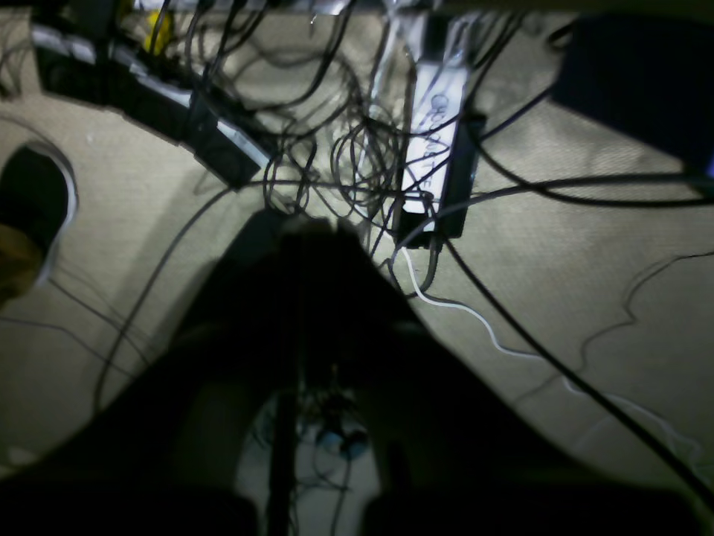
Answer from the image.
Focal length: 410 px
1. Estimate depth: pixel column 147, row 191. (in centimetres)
73.2 cm
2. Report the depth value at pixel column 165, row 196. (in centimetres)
73.7 cm
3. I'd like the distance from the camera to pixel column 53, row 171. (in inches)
26.6 in
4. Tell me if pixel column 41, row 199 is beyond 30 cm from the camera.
yep
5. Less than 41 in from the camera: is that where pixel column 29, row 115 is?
yep
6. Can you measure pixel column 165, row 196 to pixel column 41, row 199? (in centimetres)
22.6 cm
